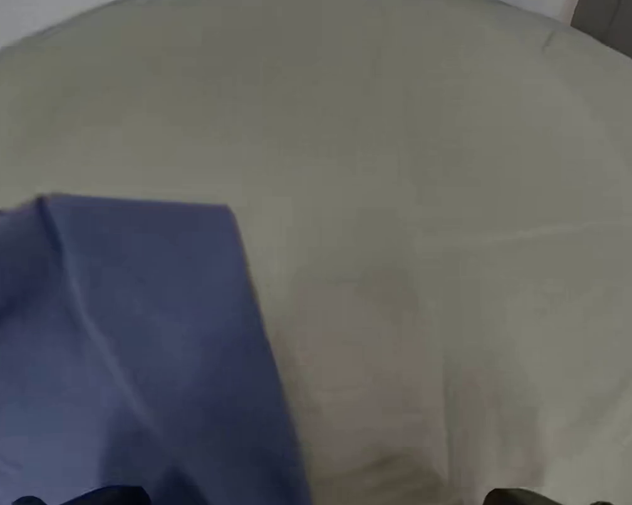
(1) What's the camera depth reading for the surface at (530,186)?
Solution: Approximately 17.2 centimeters.
(2) What's the camera depth reading for the surface at (482,485)?
Solution: Approximately 8.8 centimeters.
(3) What's the camera depth reading for the surface at (562,307)?
Solution: Approximately 12.7 centimeters.
(4) What's the camera depth reading for the surface at (575,225)?
Solution: Approximately 15.6 centimeters.
(5) What's the camera depth reading for the surface at (223,245)?
Solution: Approximately 14.4 centimeters.
(6) What's the camera depth reading for the surface at (184,295)?
Solution: Approximately 13.4 centimeters.
